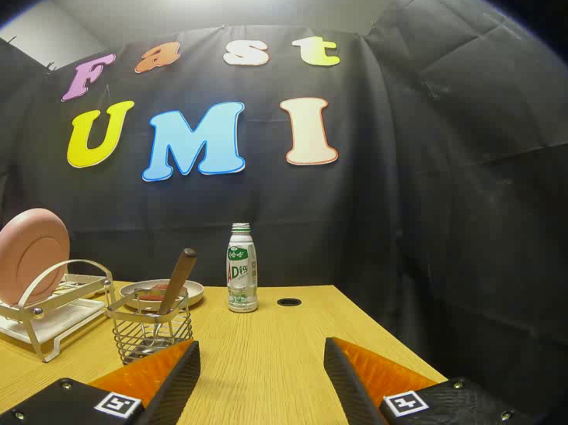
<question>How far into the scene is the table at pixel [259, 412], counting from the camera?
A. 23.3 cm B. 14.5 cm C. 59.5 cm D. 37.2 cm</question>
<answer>B.</answer>
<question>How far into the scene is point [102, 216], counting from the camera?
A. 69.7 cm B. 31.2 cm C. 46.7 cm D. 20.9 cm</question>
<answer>A.</answer>
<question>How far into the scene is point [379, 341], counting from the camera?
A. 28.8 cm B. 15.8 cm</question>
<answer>A.</answer>
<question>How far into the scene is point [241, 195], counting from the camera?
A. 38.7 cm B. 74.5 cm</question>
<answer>B.</answer>
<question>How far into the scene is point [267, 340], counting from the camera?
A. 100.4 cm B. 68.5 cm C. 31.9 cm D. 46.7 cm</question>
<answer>C.</answer>
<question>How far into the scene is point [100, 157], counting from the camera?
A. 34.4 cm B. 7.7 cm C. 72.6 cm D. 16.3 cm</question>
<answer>C.</answer>
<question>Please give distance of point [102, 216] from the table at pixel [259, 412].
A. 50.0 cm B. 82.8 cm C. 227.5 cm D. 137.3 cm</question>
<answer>B.</answer>
